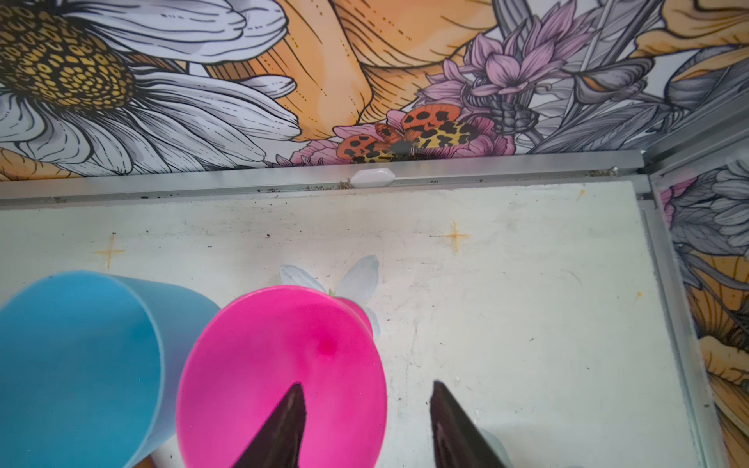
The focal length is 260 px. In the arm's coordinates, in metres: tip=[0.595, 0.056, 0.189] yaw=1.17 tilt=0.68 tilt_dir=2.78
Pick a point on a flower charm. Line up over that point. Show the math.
Flower charm: at (357, 285)
Spot straight below the gripper: (369, 340)
Error right in the picture ≈ -0.012 m
Error up in the picture ≈ 0.051 m
Picture right, in the arm's axes = (cos(yaw), sin(yaw)) = (cos(1.17), sin(1.17)) = (0.390, 0.921)
Picture up, in the arm's axes = (-sin(yaw), cos(yaw)) = (-0.921, 0.390)
Move = error right × picture right + error up × picture up = -0.012 × (0.390, 0.921) + 0.051 × (-0.921, 0.390) = (-0.052, 0.009) m
Goal = tip + move = (0.595, 0.056) + (-0.052, 0.009) = (0.543, 0.065) m
Distance to move = √((-0.052)² + 0.009²) = 0.053 m
Lined up before moving (within 0.02 m)? 0.053 ≥ 0.02, so no
